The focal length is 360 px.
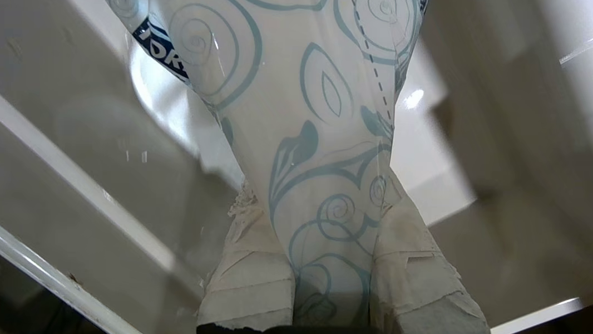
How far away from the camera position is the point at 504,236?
0.362m

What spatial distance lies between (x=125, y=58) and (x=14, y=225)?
187mm

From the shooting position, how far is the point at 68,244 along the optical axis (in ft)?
0.706

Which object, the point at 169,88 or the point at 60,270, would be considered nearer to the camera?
the point at 60,270

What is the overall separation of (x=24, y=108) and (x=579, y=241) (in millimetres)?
446

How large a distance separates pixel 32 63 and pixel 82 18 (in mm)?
77

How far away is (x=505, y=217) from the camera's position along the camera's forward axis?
1.239 feet

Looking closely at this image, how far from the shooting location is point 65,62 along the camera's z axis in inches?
11.10

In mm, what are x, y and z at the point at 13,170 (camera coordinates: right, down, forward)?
(-170, 2, 211)

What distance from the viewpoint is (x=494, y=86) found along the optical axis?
319mm

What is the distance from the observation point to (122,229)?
25.5 cm

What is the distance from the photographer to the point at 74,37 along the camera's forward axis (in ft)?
0.976

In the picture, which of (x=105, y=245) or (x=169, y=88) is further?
(x=169, y=88)

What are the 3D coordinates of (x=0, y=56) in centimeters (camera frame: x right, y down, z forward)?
(-19.9, -7.4, 23.9)

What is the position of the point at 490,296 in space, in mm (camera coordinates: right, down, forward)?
(176, 118, 320)

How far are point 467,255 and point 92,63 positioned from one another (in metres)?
0.402

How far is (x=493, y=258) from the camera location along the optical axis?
0.351 metres

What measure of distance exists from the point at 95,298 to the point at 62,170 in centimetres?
9.0

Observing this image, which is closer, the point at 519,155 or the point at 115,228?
the point at 115,228

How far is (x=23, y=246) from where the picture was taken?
193mm

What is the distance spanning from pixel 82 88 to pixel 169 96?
0.246ft
